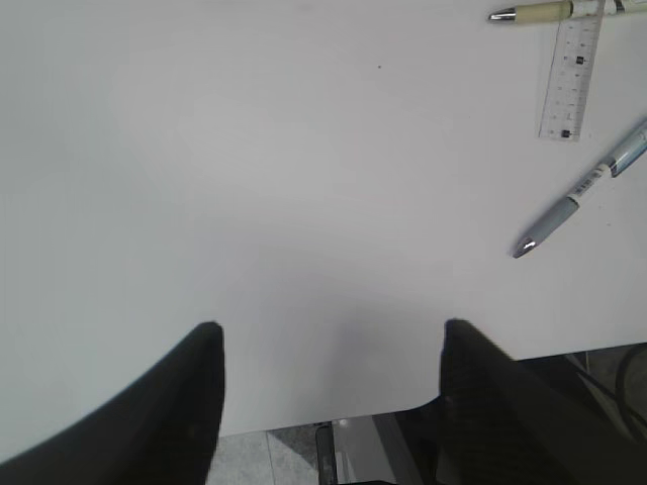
* **fingertip distance (the grey pen located at [625, 154]):** 321 mm
* **range to the ruler located at [578, 34] from gripper tips:** 334 mm
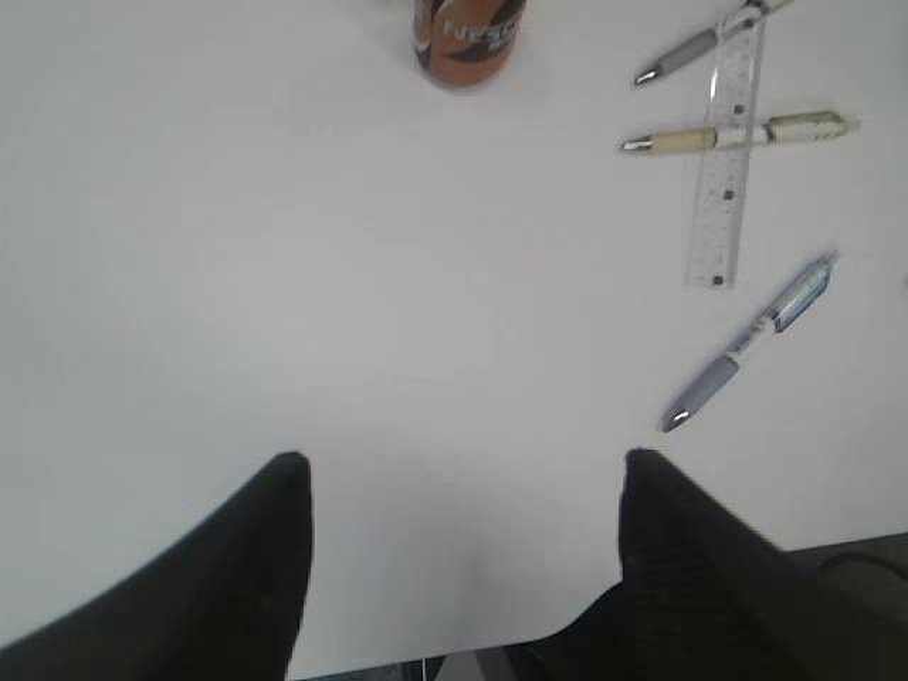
* **fingertip distance (the ruler located at [711, 261]):** 329 mm
* **range to the beige pen located at [815, 126] from gripper tips:** 391 mm
